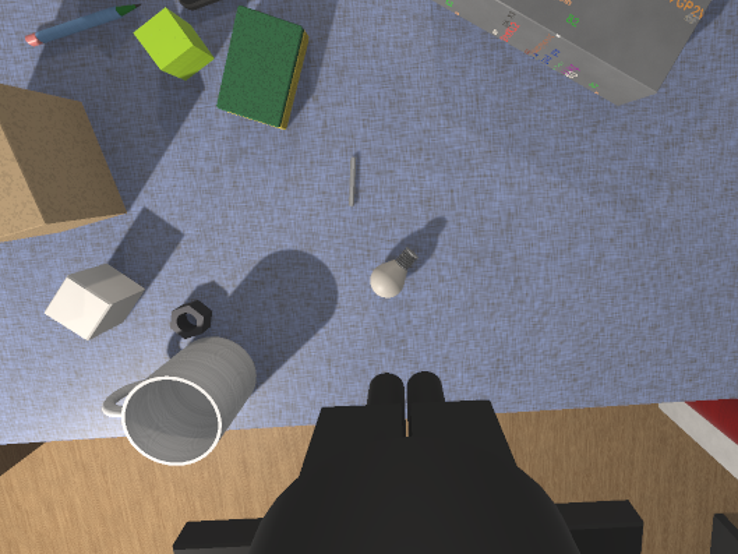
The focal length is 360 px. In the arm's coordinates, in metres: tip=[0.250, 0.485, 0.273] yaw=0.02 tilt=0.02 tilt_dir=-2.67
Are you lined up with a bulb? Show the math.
Bulb: pixel (392, 274)
Where the gripper would land: (403, 257)
Gap right in the picture ≈ -0.011 m
Gap up in the picture ≈ -0.014 m
Picture right, in the arm's axes = (cos(yaw), sin(yaw)) = (cos(0.02), sin(0.02)) = (1.000, 0.020)
Picture up, in the arm's axes = (-sin(yaw), cos(yaw)) = (-0.020, 1.000)
Move = gap right * picture right + gap up * picture up = -0.011 * (1.000, 0.020) + (-0.014) * (-0.020, 1.000) = (-0.011, -0.014) m
New position = tip + move = (0.250, 0.485) + (-0.011, -0.014) = (0.239, 0.471) m
Length of the move = sqrt((-0.011)^2 + (-0.014)^2) = 0.018 m
Lined up (within 0.02 m)? 0.018 < 0.02, so yes
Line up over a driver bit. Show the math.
Driver bit: pixel (352, 182)
Where the gripper would land: (403, 257)
Gap right in the picture ≈ -0.049 m
Gap up in the picture ≈ 0.074 m
Picture right, in the arm's axes = (cos(yaw), sin(yaw)) = (cos(0.02), sin(0.02)) = (1.000, 0.020)
Picture up, in the arm's axes = (-sin(yaw), cos(yaw)) = (-0.020, 1.000)
Move = gap right * picture right + gap up * picture up = -0.049 * (1.000, 0.020) + 0.074 * (-0.020, 1.000) = (-0.050, 0.073) m
New position = tip + move = (0.250, 0.485) + (-0.050, 0.073) = (0.200, 0.558) m
Length of the move = sqrt((-0.050)^2 + 0.073^2) = 0.088 m
Already lined up (within 0.02 m)? 0.088 >= 0.02, so no
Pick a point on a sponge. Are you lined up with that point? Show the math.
Sponge: pixel (262, 67)
Where the gripper would land: (403, 257)
Gap right in the picture ≈ -0.118 m
Gap up in the picture ≈ 0.176 m
Picture right, in the arm's axes = (cos(yaw), sin(yaw)) = (cos(0.02), sin(0.02)) = (1.000, 0.020)
Picture up, in the arm's axes = (-sin(yaw), cos(yaw)) = (-0.020, 1.000)
Move = gap right * picture right + gap up * picture up = -0.118 * (1.000, 0.020) + 0.176 * (-0.020, 1.000) = (-0.122, 0.174) m
New position = tip + move = (0.250, 0.485) + (-0.122, 0.174) = (0.128, 0.659) m
Length of the move = sqrt((-0.122)^2 + 0.174^2) = 0.213 m
Lined up (within 0.02 m)? 0.213 >= 0.02, so no
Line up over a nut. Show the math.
Nut: pixel (186, 324)
Where the gripper would land: (403, 257)
Gap right in the picture ≈ -0.229 m
Gap up in the picture ≈ -0.067 m
Picture right, in the arm's axes = (cos(yaw), sin(yaw)) = (cos(0.02), sin(0.02)) = (1.000, 0.020)
Picture up, in the arm's axes = (-sin(yaw), cos(yaw)) = (-0.020, 1.000)
Move = gap right * picture right + gap up * picture up = -0.229 * (1.000, 0.020) + (-0.067) * (-0.020, 1.000) = (-0.228, -0.072) m
New position = tip + move = (0.250, 0.485) + (-0.228, -0.072) = (0.022, 0.413) m
Length of the move = sqrt((-0.228)^2 + (-0.072)^2) = 0.239 m
Already lined up (within 0.02 m)? 0.239 >= 0.02, so no
